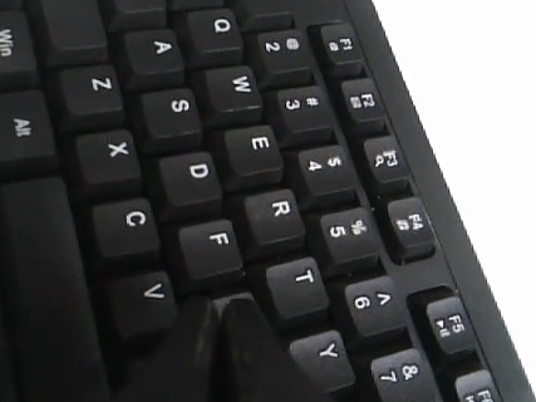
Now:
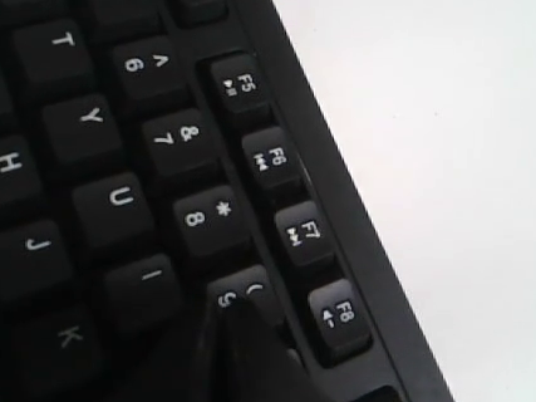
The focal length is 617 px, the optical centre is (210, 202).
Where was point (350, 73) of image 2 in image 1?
[516, 292]
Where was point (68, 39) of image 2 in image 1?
[308, 277]
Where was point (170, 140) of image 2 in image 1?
[392, 378]
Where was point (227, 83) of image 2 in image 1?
[439, 324]
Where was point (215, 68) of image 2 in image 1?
[428, 309]
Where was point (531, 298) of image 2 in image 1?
out of view
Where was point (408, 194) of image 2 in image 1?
out of view
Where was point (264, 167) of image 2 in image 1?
out of view
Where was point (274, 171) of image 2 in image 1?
out of view
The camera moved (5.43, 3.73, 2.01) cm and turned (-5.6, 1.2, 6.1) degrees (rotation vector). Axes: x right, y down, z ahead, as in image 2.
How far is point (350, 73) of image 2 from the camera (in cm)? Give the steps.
Same point in image 1: (516, 292)
Lens distortion: small
Without the rotation = (516, 292) rotated by (5.6, -1.2, -6.1) degrees = (503, 199)
Shift in x = 503 - 350 = 153 px
Pixels from centre = 503 - 210 = 293 px
Depth = (focal length * move right - pixels from centre * move ahead) / shift = (617 * 5.43 - 293 * 2.01) / 153 = (3350.31 - 588.93) / 153 = 2761.38 / 153 = 18.0 cm
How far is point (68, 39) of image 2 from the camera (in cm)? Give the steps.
Same point in image 1: (308, 277)
Lens distortion: small
Without the rotation = (308, 277) rotated by (5.6, -1.2, -6.1) degrees = (298, 206)
Shift in x = 298 - 68 = 230 px
Pixels from centre = 298 - 210 = 88 px
Depth = (focal length * move right - pixels from centre * move ahead) / shift = (617 * 5.43 - 88 * 2.01) / 230 = (3350.31 - 176.88) / 230 = 3173.43 / 230 = 13.8 cm
